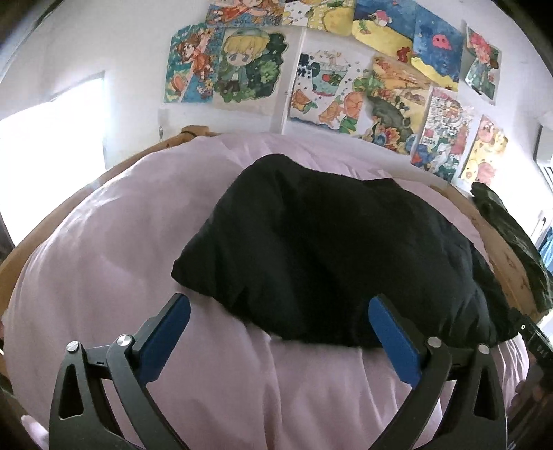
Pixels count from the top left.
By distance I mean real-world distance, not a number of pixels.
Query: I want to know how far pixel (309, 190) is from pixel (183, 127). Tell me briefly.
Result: ~76.3 cm
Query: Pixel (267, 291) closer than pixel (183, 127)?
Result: yep
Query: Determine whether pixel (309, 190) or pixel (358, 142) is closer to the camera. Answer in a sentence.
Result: Pixel (309, 190) is closest.
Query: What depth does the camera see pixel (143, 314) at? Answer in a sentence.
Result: Its depth is about 14.7 cm.
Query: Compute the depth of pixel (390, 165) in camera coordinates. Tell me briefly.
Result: Roughly 74.8 cm.
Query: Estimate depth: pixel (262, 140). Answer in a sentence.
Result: The camera is 56.8 cm from pixel (262, 140).
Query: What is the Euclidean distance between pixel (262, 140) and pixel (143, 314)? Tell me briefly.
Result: Straight line: 54.4 cm.
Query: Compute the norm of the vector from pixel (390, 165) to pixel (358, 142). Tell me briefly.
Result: 17.0 cm
